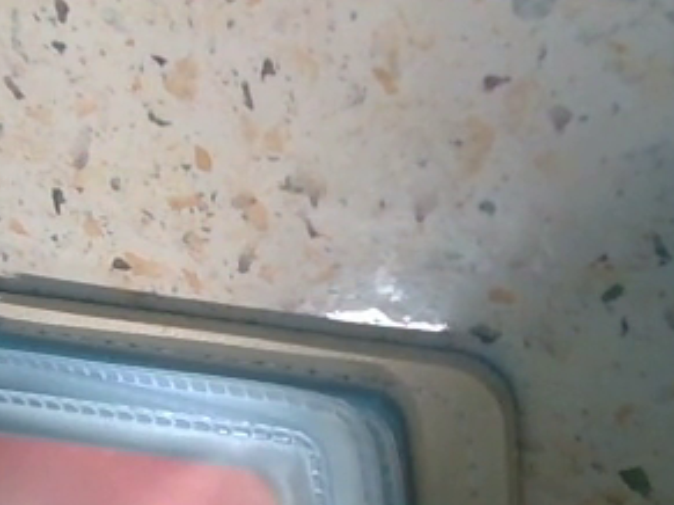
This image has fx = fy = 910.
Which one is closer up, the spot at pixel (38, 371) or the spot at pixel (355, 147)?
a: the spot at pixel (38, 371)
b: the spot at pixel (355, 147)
b
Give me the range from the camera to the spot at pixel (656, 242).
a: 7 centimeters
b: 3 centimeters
a
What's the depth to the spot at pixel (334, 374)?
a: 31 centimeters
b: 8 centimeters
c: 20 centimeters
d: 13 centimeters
b
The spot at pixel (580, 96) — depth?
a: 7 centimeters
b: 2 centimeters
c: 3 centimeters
a
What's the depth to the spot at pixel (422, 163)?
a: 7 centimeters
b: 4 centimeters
a
